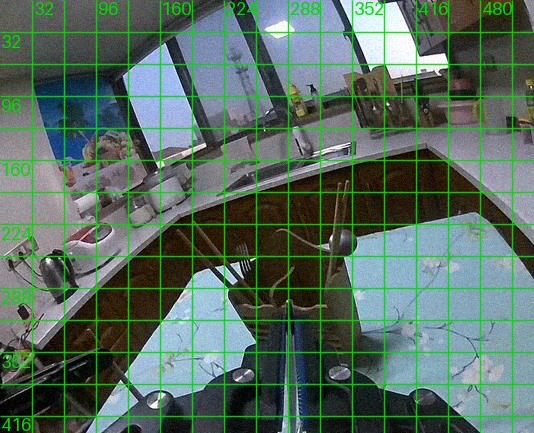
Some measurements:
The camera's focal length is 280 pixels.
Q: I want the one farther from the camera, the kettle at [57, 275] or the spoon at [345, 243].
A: the kettle
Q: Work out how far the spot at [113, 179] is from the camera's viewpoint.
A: 202 centimeters
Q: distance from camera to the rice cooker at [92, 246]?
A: 117 centimeters
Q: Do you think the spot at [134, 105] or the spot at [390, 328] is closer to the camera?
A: the spot at [390, 328]
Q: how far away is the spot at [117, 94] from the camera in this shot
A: 218 centimeters
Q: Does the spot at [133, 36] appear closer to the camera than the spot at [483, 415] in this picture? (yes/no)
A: no
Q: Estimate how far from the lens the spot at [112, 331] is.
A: 103 centimeters
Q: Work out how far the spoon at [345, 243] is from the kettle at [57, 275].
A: 130 centimeters
